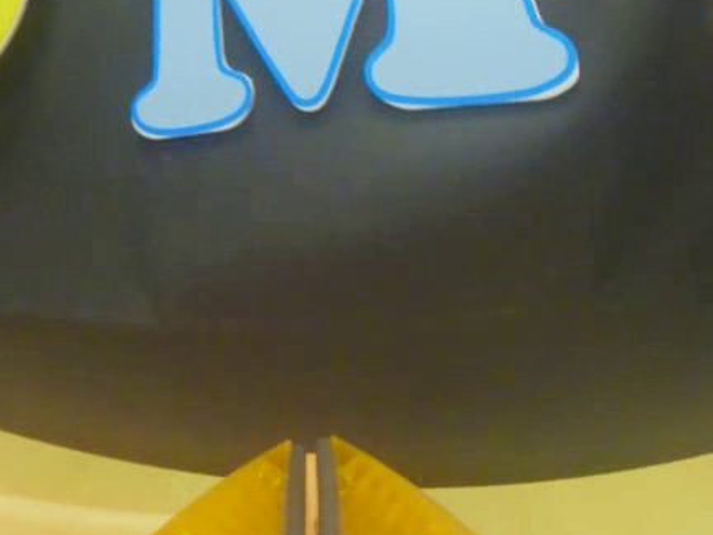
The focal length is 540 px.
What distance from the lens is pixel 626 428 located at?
0.401 m

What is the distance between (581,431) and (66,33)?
609 mm

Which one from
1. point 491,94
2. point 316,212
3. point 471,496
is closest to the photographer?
point 491,94

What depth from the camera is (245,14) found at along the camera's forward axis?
36.0 cm

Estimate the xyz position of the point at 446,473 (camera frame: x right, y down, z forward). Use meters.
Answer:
(0.083, 0.209, 0.435)

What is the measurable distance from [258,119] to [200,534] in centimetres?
34.5

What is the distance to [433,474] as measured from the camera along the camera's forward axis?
17.22 inches

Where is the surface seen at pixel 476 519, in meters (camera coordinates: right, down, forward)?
(0.104, 0.241, 0.390)

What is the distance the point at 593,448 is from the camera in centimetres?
41.1

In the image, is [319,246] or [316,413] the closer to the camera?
[319,246]

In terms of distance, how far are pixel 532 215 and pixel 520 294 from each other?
0.067m

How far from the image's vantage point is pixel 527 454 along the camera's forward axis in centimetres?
42.0

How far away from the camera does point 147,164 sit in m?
0.399

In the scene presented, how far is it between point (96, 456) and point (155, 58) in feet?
1.478

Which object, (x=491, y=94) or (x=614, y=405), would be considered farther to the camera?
(x=614, y=405)

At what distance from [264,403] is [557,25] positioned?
408 millimetres

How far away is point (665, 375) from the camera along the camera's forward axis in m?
0.383

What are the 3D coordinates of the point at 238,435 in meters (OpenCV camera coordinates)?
(-0.103, 0.175, 0.450)

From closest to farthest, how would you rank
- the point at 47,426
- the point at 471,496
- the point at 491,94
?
the point at 491,94 → the point at 471,496 → the point at 47,426

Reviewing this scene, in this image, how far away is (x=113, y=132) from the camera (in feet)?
1.307

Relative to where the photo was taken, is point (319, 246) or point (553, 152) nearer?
point (553, 152)

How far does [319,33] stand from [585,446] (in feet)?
1.455

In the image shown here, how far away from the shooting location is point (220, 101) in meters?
0.379
